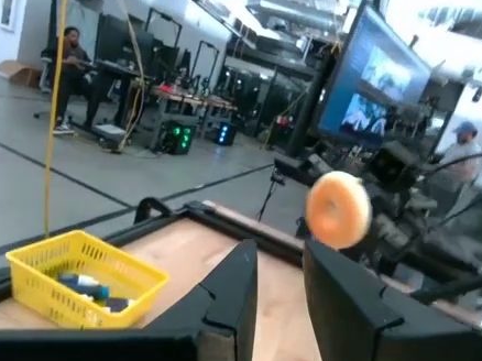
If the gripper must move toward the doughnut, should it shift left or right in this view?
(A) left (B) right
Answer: (B)
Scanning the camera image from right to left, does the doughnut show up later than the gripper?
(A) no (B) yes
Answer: (A)
